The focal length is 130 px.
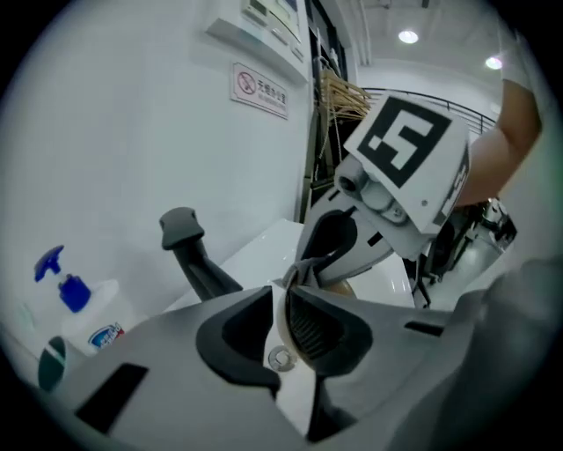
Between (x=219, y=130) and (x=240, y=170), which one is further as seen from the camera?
(x=240, y=170)

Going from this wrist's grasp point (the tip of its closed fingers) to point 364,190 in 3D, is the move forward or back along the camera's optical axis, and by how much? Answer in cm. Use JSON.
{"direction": "back", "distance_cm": 1.9}

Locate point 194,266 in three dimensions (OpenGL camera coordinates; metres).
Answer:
(-0.098, -0.049, -0.133)

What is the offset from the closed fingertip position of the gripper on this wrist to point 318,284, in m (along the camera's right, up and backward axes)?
(0.029, -0.007, -0.010)

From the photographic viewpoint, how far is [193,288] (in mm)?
166

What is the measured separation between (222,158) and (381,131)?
286 mm

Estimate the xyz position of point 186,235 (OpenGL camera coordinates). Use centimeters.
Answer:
(-6.2, -0.8, -7.7)

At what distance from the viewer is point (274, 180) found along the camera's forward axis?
43.5 centimetres

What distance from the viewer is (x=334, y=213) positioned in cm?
12.9

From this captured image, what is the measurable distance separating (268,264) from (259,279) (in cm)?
4.7

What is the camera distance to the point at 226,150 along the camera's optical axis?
0.862 feet

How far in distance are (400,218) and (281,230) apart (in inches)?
14.66

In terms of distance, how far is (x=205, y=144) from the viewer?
0.220 m

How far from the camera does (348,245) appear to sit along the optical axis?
0.108m

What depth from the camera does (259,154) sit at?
1.145 ft

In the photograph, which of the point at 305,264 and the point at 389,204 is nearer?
the point at 389,204

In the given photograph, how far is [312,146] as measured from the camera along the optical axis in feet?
1.716

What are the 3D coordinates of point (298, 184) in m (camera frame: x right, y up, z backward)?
(0.082, 0.176, -0.580)

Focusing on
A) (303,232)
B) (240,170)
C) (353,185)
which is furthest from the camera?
(240,170)

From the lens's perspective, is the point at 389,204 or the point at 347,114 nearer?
the point at 389,204

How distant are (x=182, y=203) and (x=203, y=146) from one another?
0.384 ft

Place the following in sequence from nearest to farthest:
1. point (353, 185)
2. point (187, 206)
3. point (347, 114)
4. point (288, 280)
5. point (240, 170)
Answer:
point (353, 185) → point (288, 280) → point (187, 206) → point (240, 170) → point (347, 114)

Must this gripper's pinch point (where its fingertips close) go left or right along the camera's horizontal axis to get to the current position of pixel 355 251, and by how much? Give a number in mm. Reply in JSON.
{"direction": "right", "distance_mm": 55}

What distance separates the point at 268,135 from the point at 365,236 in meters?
0.398

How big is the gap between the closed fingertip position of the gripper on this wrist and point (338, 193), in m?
0.102

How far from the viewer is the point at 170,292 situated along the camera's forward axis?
199mm

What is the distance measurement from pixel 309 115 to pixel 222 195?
52.0cm
